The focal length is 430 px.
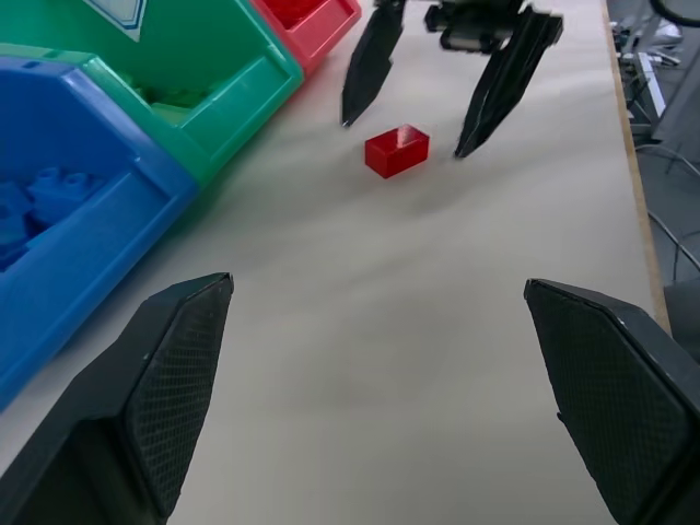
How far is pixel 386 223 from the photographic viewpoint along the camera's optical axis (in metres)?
0.21

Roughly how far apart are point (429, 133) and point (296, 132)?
83mm

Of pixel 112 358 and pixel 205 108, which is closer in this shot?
pixel 112 358

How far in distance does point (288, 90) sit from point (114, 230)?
133 millimetres

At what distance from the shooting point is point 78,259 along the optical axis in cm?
14.9

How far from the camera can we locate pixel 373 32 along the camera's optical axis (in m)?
0.24

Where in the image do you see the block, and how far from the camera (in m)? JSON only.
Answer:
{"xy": [396, 149], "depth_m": 0.231}

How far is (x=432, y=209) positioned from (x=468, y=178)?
31 mm

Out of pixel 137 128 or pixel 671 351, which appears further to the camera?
pixel 137 128

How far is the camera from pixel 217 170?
0.20 meters

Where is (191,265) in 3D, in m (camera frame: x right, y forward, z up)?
(-0.075, 0.206, -0.001)

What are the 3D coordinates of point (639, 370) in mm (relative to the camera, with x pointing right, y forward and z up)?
(43, 64, -16)

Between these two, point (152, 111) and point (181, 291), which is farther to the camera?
point (152, 111)

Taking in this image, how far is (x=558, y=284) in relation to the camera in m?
0.09

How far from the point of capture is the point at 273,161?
25.8cm

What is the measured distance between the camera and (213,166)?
0.646ft

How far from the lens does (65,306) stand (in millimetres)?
143

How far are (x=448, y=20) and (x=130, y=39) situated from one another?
0.20m
